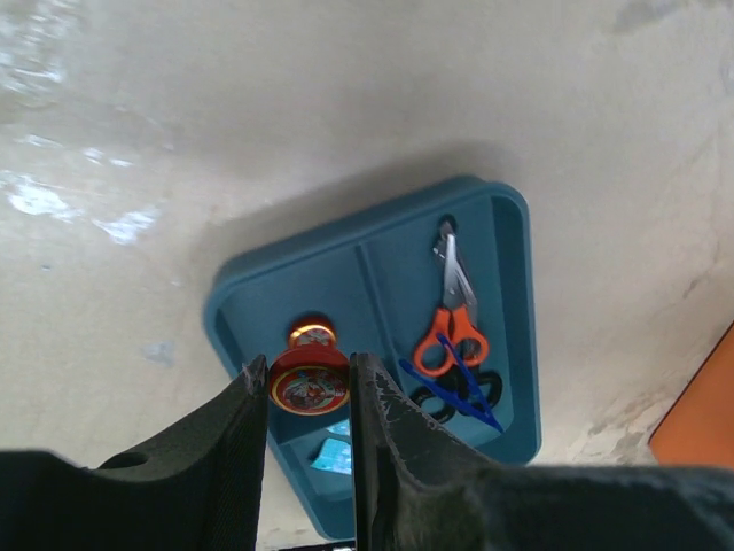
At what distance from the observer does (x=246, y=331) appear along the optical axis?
0.249m

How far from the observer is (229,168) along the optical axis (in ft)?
0.682

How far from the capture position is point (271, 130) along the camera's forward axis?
0.206 metres

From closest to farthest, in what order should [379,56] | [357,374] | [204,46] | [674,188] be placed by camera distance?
[357,374], [204,46], [379,56], [674,188]

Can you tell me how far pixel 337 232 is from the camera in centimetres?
21.5

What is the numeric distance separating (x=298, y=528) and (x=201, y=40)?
0.314 meters

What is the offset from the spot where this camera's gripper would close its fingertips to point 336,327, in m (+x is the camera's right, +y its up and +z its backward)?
(-0.002, -0.002, -0.117)

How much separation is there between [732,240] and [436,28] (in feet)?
0.818

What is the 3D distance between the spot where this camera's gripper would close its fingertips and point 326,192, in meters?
0.102

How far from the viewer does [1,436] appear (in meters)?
0.240

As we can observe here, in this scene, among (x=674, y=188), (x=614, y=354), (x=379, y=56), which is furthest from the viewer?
(x=614, y=354)

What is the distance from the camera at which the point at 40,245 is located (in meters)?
0.201

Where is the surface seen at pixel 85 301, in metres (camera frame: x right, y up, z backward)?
(-0.128, -0.012, -0.218)

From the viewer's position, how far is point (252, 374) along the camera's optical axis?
12.3 cm

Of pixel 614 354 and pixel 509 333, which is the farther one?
pixel 614 354

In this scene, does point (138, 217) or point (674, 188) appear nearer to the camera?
point (138, 217)

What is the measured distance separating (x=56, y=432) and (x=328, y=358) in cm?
19.5

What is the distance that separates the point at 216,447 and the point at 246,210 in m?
0.155

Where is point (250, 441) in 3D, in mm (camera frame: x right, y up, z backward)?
(-23, -33, -96)

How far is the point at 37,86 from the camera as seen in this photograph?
0.569 ft

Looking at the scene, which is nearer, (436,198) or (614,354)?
(436,198)

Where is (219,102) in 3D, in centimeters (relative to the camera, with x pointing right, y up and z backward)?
(-5.9, 6.9, -19.4)

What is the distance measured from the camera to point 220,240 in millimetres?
223

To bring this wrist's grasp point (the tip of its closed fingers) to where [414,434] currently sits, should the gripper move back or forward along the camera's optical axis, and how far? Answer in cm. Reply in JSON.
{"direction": "back", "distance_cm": 6.1}

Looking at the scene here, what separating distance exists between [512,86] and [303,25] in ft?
0.324

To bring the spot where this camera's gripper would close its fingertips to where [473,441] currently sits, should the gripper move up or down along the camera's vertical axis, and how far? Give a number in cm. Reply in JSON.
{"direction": "down", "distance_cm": 9.0}

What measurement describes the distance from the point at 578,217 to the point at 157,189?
217 mm
